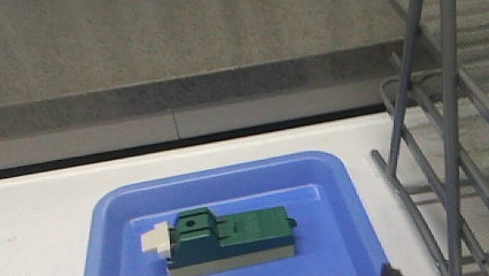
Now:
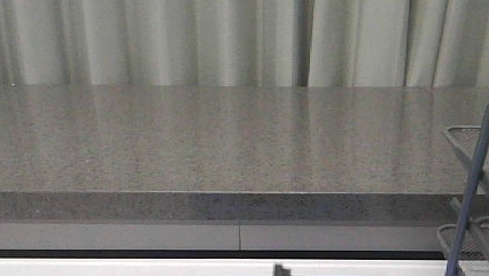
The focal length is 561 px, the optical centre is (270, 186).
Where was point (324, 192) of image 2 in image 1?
[256, 63]
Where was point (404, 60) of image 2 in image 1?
out of view
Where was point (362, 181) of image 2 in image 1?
[295, 41]
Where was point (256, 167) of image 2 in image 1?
[178, 43]
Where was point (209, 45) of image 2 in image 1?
out of view
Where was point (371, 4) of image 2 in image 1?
out of view
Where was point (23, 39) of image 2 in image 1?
out of view
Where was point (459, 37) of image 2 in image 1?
out of view
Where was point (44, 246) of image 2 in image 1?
out of view
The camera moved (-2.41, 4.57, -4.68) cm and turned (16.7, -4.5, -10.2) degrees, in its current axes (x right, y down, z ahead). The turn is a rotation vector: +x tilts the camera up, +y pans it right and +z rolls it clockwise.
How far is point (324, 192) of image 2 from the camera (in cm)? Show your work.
In image 1: (256, 63)
Lens distortion: small
Corrected for the turn = (256, 63) rotated by (-16.7, 4.5, 10.2) degrees = (307, 231)
Parallax in y = 231 - 192 = 39 px
Pixels from centre = 231 - 186 = 45 px
Depth = (focal length · move down - pixels from centre · move ahead) / parallax = (561 · 4.57 - 45 · (-4.68)) / 39 = (2563.77 - (-210.6)) / 39 = 2774.37 / 39 = 71.1 cm
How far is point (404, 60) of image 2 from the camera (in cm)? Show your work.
In image 1: out of view, so can't triangulate
Depth by eye ≈ 127.7 cm
